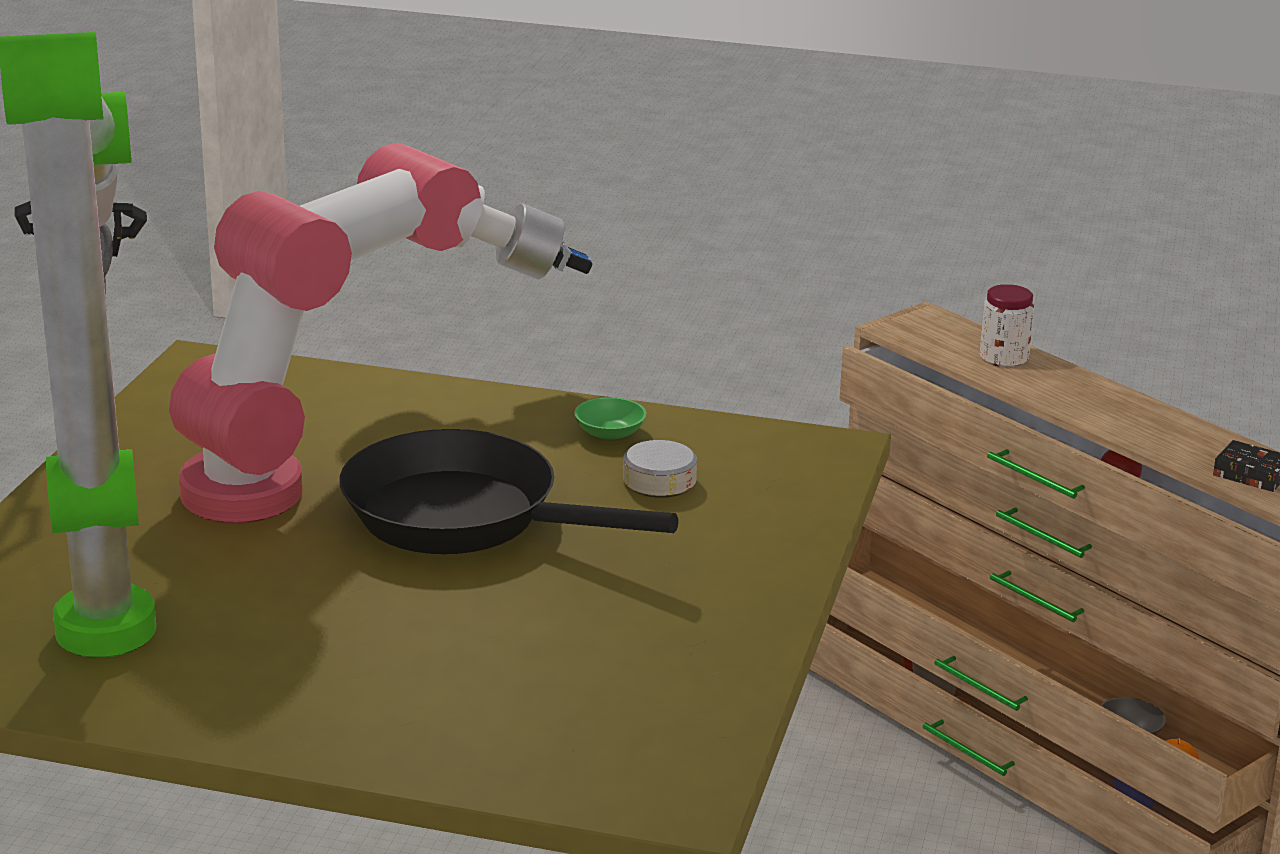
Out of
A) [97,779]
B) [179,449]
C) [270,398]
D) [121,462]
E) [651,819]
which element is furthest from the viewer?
[97,779]

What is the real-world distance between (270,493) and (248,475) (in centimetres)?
3.4

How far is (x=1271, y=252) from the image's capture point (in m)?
5.704

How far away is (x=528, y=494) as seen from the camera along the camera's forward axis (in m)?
2.655

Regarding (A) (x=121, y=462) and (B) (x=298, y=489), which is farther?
(B) (x=298, y=489)

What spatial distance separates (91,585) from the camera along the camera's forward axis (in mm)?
2325

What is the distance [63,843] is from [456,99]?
3.516 m

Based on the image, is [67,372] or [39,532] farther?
[39,532]

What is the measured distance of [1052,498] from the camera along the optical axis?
11.568 ft

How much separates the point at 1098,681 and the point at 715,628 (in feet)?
4.725

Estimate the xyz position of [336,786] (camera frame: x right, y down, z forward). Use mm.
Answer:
(-280, 332, 2154)

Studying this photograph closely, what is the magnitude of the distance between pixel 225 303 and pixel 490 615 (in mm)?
2921

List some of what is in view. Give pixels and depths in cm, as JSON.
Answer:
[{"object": "can", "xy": [659, 468], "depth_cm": 265.9}, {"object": "pan", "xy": [465, 492], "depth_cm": 266.4}]

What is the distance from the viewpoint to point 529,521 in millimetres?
2589

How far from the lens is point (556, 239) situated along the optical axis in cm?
286.1

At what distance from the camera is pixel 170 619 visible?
2411mm

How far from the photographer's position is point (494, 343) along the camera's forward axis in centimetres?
513.7

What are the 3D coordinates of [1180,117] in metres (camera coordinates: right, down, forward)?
(1.530, -0.876, 6.607)
